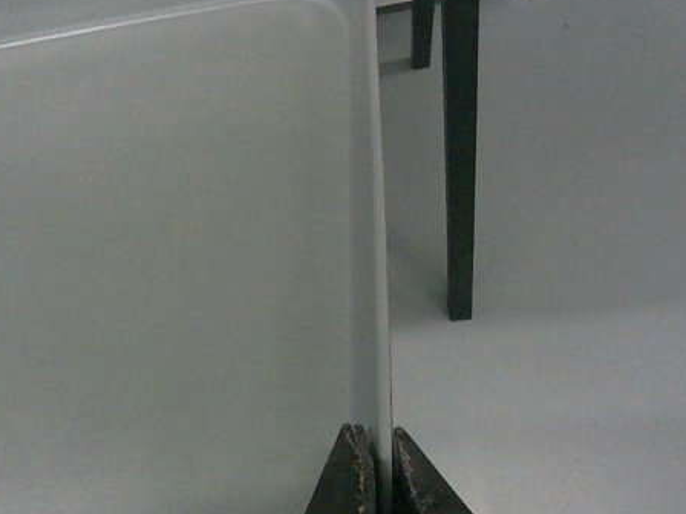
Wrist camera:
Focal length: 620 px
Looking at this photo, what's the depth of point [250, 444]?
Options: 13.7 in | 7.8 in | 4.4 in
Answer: 4.4 in
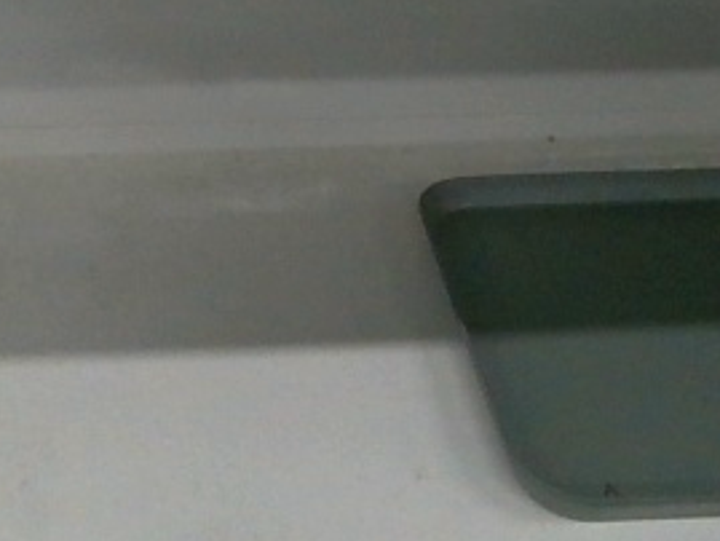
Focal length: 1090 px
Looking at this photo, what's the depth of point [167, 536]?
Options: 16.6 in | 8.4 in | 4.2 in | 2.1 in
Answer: 16.6 in
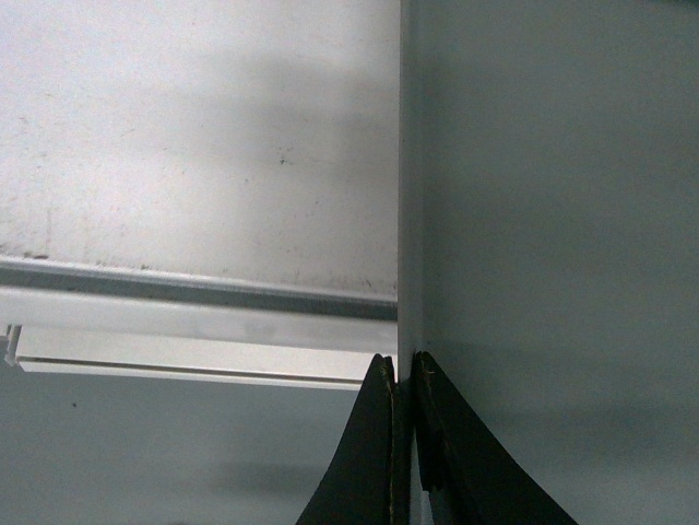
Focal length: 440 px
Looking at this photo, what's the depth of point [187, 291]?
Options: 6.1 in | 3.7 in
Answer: 6.1 in
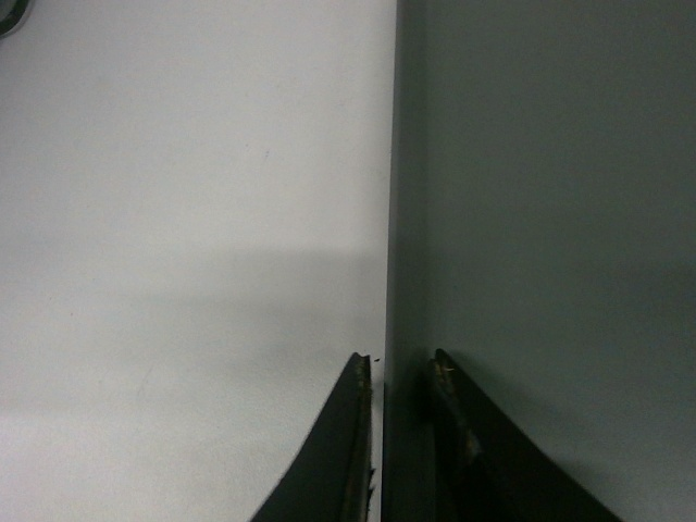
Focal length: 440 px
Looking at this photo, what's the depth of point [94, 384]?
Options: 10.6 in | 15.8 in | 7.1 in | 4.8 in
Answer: 4.8 in
